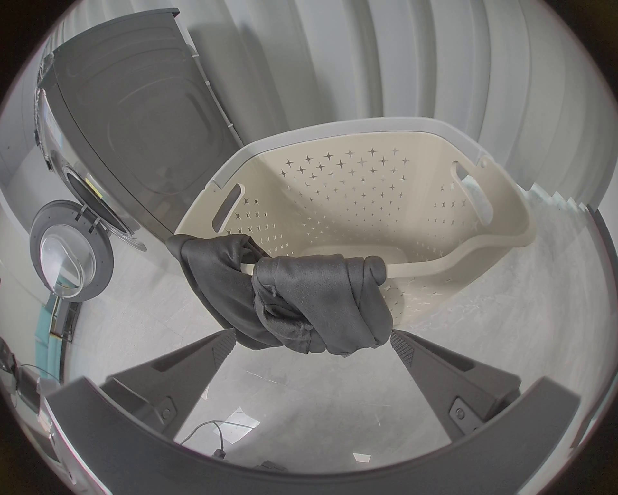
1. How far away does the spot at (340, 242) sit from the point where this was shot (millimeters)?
505
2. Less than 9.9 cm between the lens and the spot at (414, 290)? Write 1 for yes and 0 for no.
0
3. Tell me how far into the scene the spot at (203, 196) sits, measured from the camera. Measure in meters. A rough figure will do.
0.22
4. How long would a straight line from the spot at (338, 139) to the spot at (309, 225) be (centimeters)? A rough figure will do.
24
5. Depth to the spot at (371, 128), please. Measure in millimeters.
234
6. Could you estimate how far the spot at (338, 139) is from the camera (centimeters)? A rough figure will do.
26
